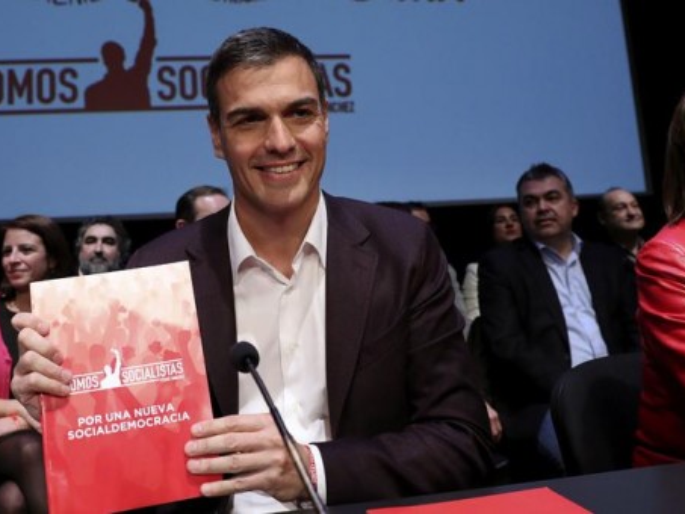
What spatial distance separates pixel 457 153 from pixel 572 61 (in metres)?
0.98

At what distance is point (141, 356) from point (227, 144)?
573mm

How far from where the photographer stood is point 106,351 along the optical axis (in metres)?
1.05

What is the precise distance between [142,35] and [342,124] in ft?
4.28

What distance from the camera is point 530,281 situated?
3736mm

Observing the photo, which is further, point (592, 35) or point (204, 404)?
point (592, 35)

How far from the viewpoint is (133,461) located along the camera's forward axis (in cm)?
103

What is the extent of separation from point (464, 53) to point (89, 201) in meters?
2.49

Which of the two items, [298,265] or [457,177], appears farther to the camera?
[457,177]

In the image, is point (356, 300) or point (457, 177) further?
point (457, 177)

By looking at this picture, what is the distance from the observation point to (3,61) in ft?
14.2

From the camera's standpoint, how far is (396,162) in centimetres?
472

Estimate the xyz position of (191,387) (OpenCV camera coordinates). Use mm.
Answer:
(-215, 185, 1064)

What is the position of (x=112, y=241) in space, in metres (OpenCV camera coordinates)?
(-1.23, -0.09, 4.02)

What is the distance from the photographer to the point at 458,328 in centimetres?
156

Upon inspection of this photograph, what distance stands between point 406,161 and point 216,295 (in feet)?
11.0

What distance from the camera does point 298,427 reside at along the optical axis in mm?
1508

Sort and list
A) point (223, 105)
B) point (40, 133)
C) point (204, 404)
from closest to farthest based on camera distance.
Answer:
1. point (204, 404)
2. point (223, 105)
3. point (40, 133)

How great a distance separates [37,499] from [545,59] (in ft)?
12.9

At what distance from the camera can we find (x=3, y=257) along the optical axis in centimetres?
350

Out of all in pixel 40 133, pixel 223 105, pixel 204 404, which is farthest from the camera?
pixel 40 133

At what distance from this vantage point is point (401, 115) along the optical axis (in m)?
4.73

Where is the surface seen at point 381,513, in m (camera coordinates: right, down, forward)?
(0.05, 0.35, 1.04)
